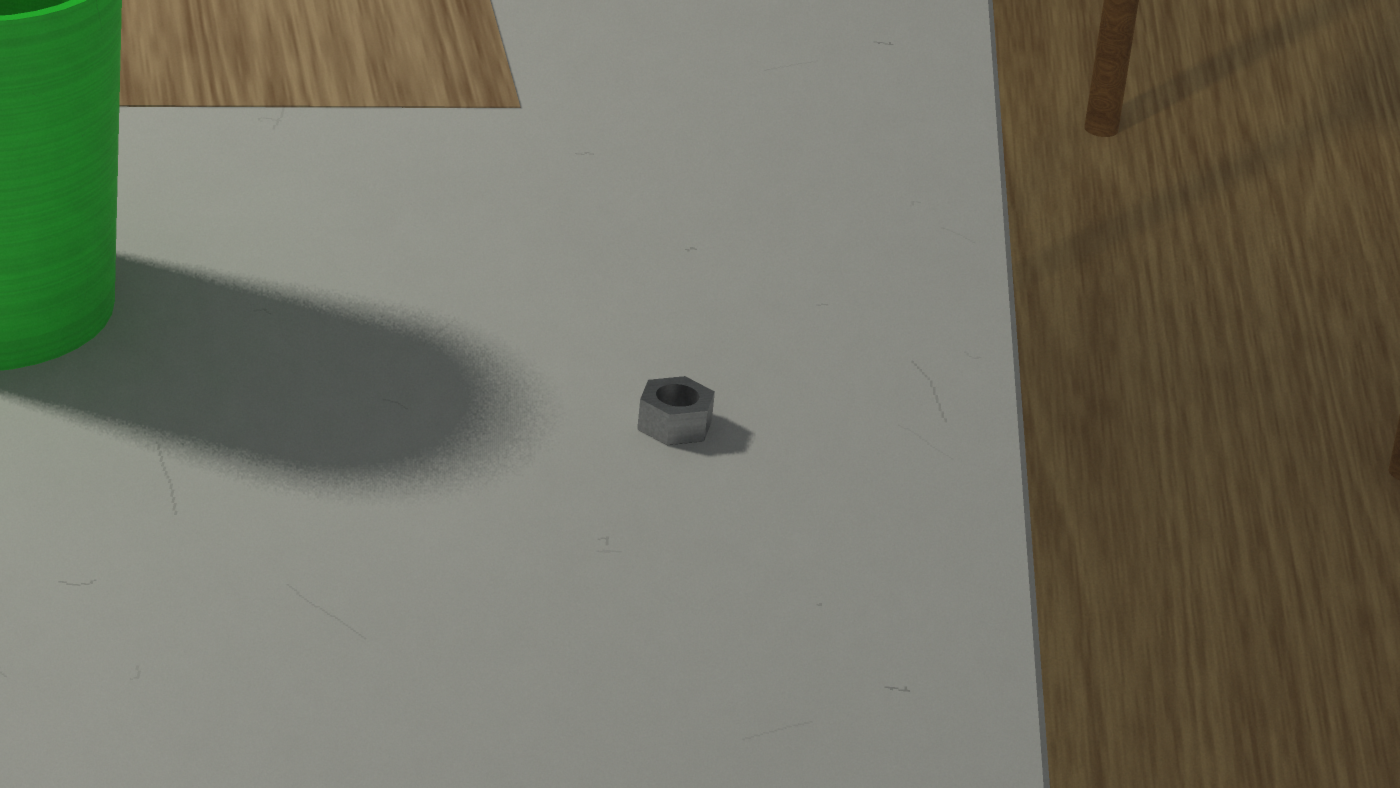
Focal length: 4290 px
**Question:** How long would a straight line from the nut near (676, 410) to the spot at pixel (1, 271) be in cm? Answer in a sentence.
**Answer:** I'd say 19.0 cm.

**Question:** What distance is the nut near (676, 410) from the camera at in cm? Answer in a sentence.
**Answer:** I'd say 119.3 cm.

**Question:** Is it more than 330 cm from the camera to the spot at pixel (125, 80)?
**Answer:** No.

**Question:** Calculate the distance from the spot at pixel (72, 129) to the spot at pixel (985, 263). (Unit: cm) Tell me briefly.
**Answer:** approx 29.2 cm

**Question:** How far back from the lens is the spot at pixel (72, 129) in cm? Answer in a sentence.
**Answer:** It's about 117.4 cm away.

**Question:** How far from the camera would you say the spot at pixel (1, 271) is in cm? Tell me briefly.
**Answer:** Estimated at 118.2 cm.

**Question:** Depth to the spot at pixel (54, 316), please. (Unit: cm) Answer in a sentence.
**Answer:** It's 119.9 cm away.

